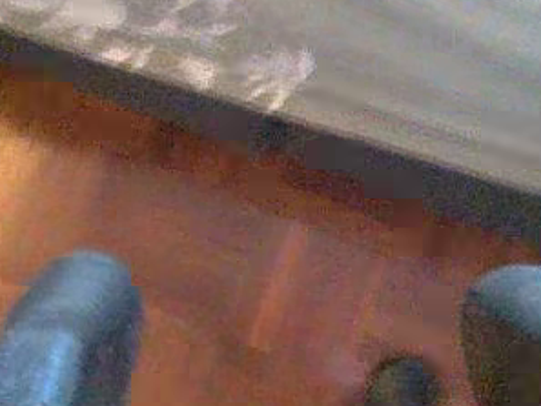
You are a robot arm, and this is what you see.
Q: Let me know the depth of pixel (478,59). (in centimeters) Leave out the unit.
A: 34.9
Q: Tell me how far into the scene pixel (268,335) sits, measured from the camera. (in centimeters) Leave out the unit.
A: 67.8
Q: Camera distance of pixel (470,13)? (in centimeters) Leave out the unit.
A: 32.3
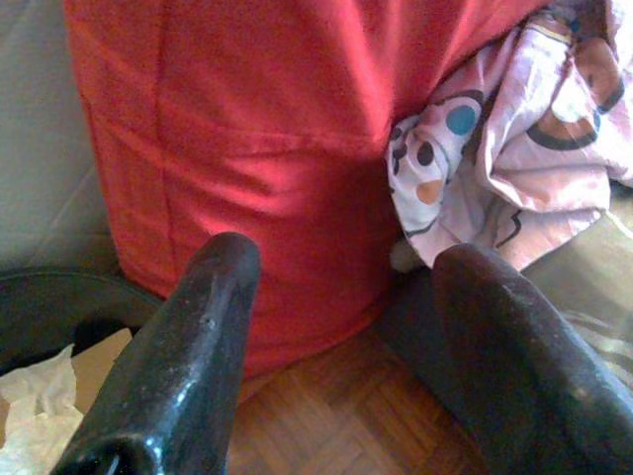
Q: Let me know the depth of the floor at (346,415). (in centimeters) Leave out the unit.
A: 62.9
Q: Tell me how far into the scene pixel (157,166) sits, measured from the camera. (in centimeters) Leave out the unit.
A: 26.3
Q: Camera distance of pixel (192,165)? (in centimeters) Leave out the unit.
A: 26.8
